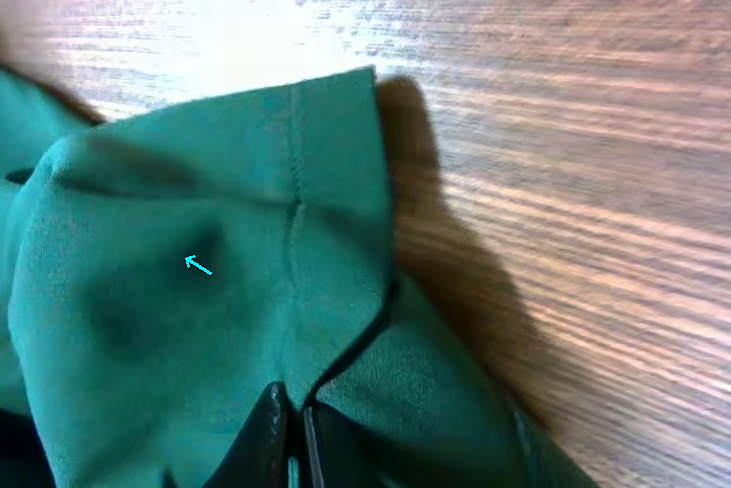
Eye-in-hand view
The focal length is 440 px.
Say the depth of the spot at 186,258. Roughly 0.122 meters from the viewpoint.
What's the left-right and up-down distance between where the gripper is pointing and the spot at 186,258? The move is 0.033 meters left and 0.016 meters up.
